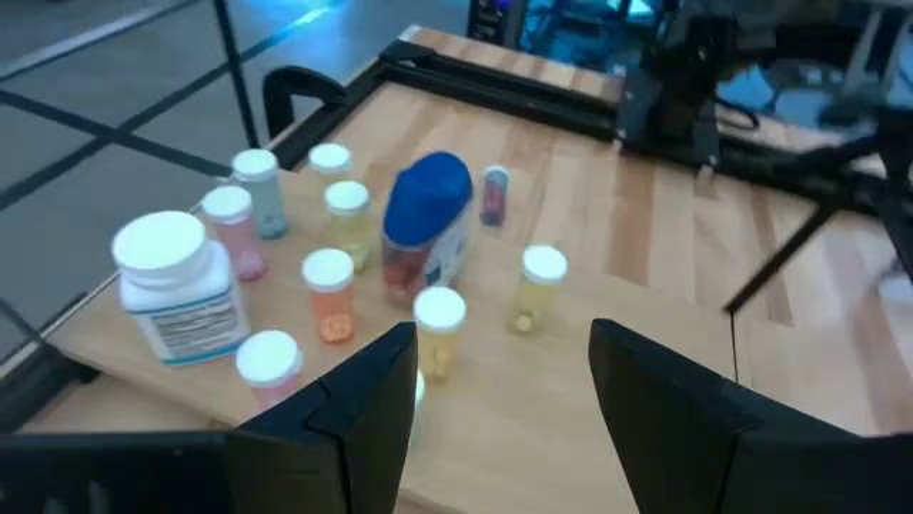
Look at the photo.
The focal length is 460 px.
To line the white cap at <267, 357> up horizontally with the pale yellow white-capped bottle at <544, 259> in the image, which way should it not slide, left or right?
Left.
Asked which side of the pale yellow white-capped bottle at <544, 259> the white cap at <267, 357> is on, which answer would be the truth, left or right?
Left.
Sweeping upward from the bottom border of the picture, would the pale yellow white-capped bottle at <544, 259> be reached after the white cap at <267, 357>?
Yes.
